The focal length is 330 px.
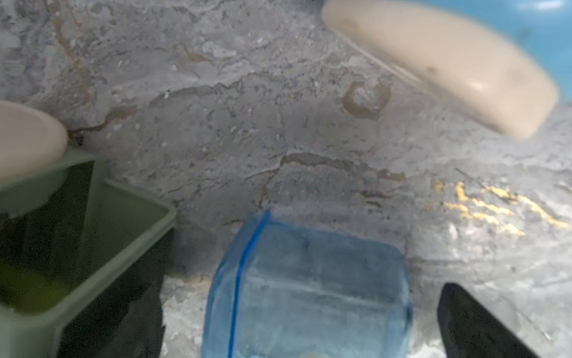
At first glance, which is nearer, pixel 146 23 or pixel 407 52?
pixel 407 52

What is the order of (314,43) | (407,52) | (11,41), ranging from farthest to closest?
(11,41), (314,43), (407,52)

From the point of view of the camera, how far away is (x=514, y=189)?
0.098 m

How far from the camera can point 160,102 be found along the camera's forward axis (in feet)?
0.369

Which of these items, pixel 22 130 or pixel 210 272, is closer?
pixel 22 130

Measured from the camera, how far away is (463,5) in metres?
0.042

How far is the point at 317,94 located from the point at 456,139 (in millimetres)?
44

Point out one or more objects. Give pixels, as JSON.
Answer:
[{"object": "clear tray", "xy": [305, 328]}]

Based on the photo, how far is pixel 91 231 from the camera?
0.124 meters

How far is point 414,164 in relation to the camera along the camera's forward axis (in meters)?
0.102

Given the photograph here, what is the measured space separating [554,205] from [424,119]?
4.5 centimetres

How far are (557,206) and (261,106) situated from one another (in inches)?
3.71

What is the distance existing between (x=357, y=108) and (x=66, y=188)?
0.100 m

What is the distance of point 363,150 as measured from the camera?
10.4cm

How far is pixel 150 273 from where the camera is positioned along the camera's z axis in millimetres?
112

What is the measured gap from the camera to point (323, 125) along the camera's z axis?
0.104m

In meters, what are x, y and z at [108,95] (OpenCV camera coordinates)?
(-0.062, -0.028, 0.116)

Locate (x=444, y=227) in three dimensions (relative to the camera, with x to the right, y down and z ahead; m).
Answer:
(0.050, 0.014, 0.106)
